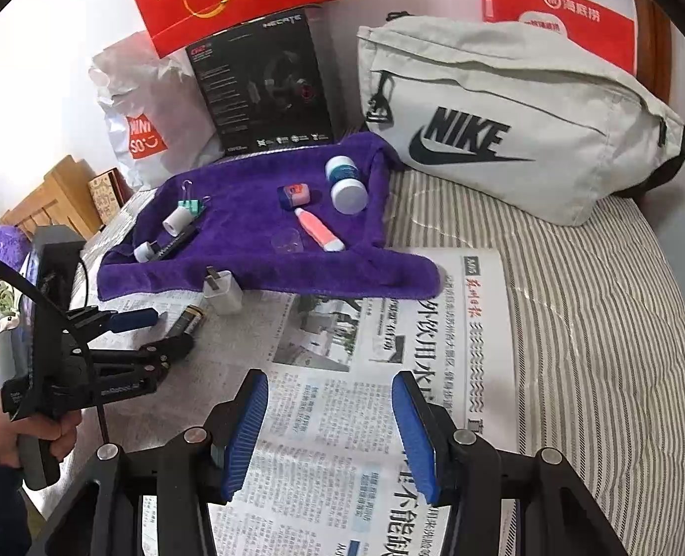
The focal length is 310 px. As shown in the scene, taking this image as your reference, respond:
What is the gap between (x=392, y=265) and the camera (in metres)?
0.223

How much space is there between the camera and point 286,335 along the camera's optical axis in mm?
237

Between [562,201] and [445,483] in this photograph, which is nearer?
[445,483]

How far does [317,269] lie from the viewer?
0.784ft

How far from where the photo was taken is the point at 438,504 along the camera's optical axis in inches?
2.39

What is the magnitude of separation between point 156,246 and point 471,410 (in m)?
0.381

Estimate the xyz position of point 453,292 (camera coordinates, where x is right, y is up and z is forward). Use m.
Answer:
(0.088, -0.011, 0.230)

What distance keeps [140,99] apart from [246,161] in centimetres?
21.8

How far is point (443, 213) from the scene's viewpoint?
30.5cm

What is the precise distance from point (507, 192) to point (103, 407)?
46.1 cm

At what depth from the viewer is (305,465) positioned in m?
0.159

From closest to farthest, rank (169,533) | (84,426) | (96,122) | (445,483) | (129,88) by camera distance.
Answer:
(169,533)
(445,483)
(84,426)
(129,88)
(96,122)

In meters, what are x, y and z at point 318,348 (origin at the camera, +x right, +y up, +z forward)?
(-0.017, -0.053, 0.223)

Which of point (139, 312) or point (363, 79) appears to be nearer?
point (139, 312)

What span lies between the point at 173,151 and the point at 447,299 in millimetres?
491

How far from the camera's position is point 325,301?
0.826 feet

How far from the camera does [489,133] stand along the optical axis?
25.6 centimetres

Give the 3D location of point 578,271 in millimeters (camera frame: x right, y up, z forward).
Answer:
(224, 10, 227)

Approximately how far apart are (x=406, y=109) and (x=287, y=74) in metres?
0.200

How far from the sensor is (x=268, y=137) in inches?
18.51

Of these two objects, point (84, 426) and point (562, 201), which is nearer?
point (84, 426)

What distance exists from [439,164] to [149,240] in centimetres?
38.5

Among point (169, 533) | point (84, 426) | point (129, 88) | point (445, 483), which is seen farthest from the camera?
point (129, 88)
